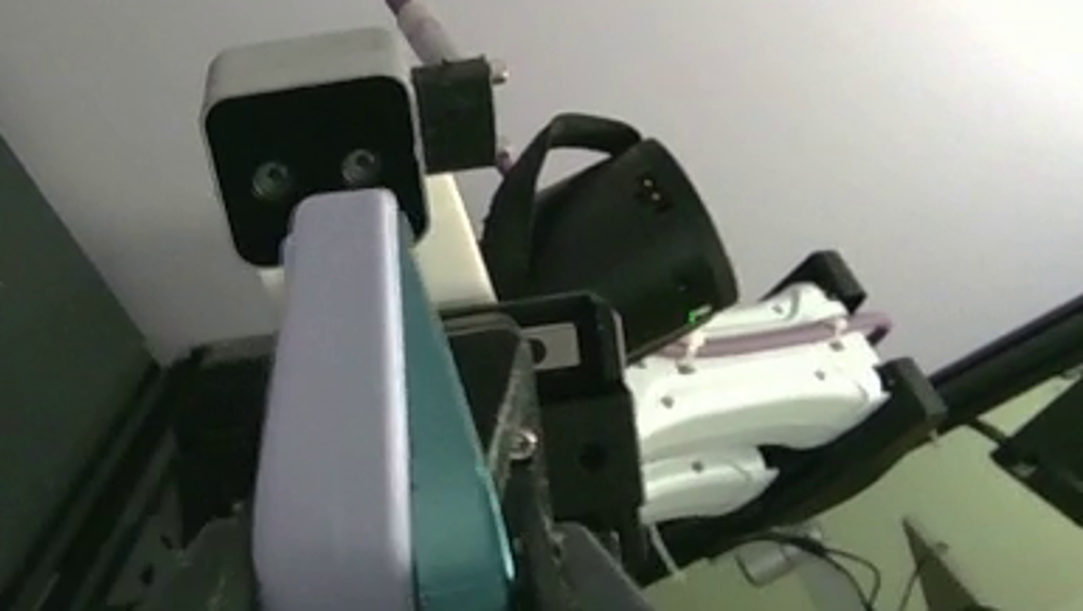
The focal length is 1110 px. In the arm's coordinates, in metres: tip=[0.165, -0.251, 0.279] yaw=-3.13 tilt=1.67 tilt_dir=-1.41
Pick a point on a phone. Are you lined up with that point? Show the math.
Phone: at (471, 553)
Where the gripper would land if lowered vertically: below the picture
Error right in the picture ≈ -0.006 m
Error up in the picture ≈ -0.011 m (as if seen from straight overhead; perspective puts the point's pixel above the landing spot)
Picture right, in the arm's axes = (cos(yaw), sin(yaw)) = (cos(-3.13), sin(-3.13)) = (-1.000, -0.012)
Picture up, in the arm's axes = (-sin(yaw), cos(yaw)) = (0.012, -1.000)
Move = error right × picture right + error up × picture up = -0.006 × (-1.000, -0.012) + (-0.011) × (0.012, -1.000) = (0.006, 0.011) m
New position = tip + move = (0.165, -0.251) + (0.006, 0.011) = (0.171, -0.240) m
Distance to move = √(0.006² + 0.011²) = 0.013 m
Lined up (within 0.02 m)? 0.013 < 0.02, so yes
